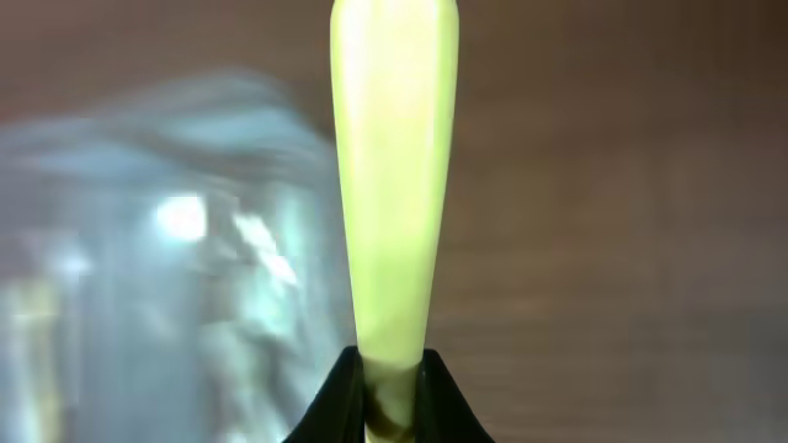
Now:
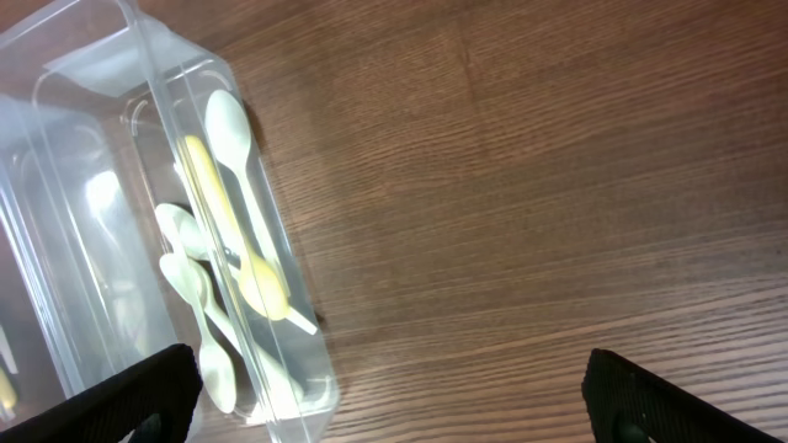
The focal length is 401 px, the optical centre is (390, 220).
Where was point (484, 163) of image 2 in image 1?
[662, 293]
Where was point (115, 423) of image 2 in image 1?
on the gripper
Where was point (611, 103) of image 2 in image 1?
out of view
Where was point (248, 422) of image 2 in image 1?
out of view
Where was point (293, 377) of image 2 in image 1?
out of view
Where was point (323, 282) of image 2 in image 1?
hidden
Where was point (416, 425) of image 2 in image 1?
out of view
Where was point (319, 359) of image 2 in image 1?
out of view
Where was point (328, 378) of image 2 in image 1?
out of view
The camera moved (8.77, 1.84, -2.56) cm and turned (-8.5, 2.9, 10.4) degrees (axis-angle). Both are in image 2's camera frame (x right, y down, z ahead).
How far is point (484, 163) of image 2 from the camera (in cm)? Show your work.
Same point in image 1: (662, 293)
Lens distortion: small
Without the rotation = (662, 293) rotated by (8.5, -2.9, -10.4) degrees = (635, 185)
Disparity in x = 635 - 484 = 151 px
Pixels from centre = 635 - 390 = 245 px
Depth = (focal length * move right - pixels from centre * move ahead) / disparity = (401 * 8.77 - 245 * (-2.56)) / 151 = (3516.77 - (-627.2)) / 151 = 4143.97 / 151 = 27.4 cm
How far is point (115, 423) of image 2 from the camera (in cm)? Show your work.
Same point in image 1: it moves with the camera, so can't triangulate
Depth ≈ 6.8 cm
